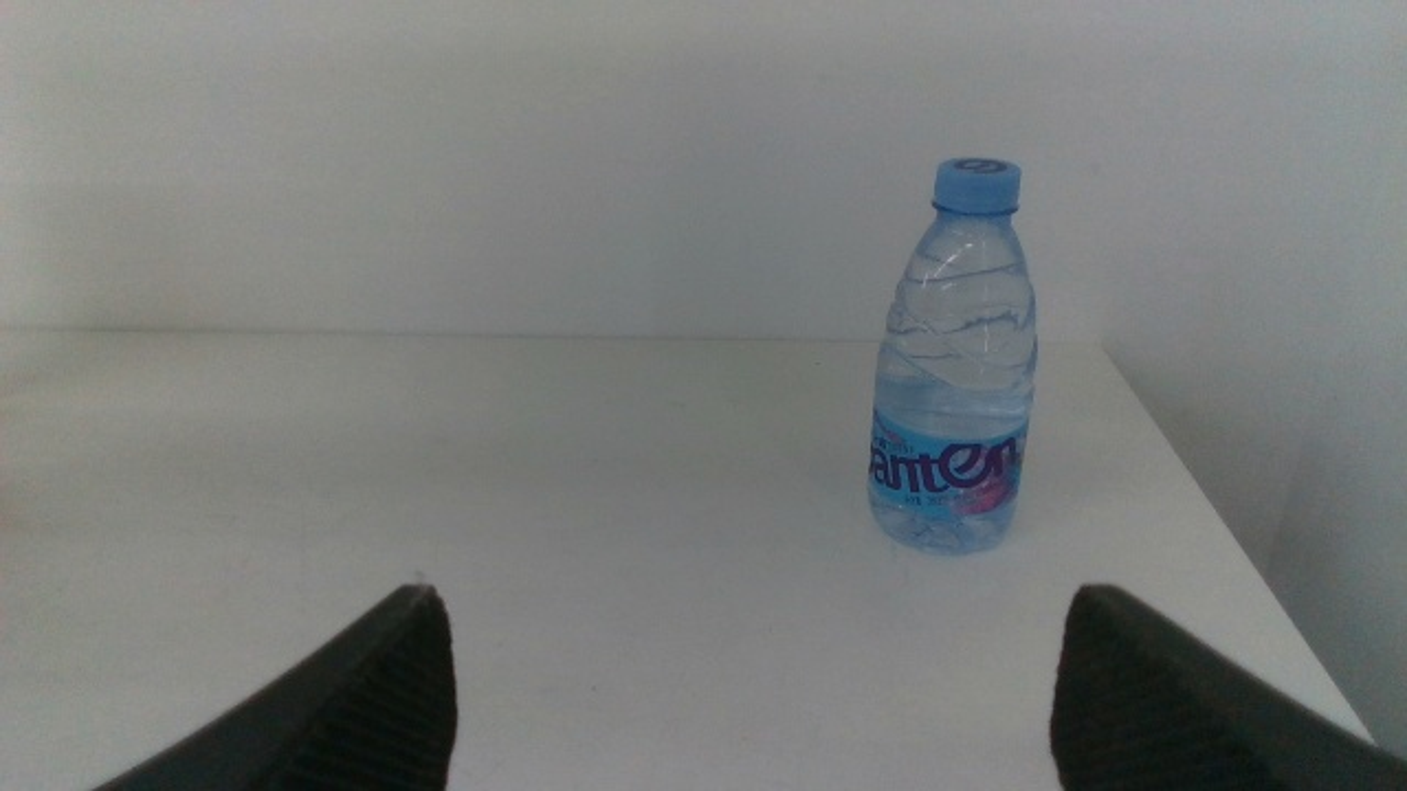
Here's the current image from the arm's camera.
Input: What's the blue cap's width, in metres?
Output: 0.031 meters
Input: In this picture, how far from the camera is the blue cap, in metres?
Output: 0.378 meters
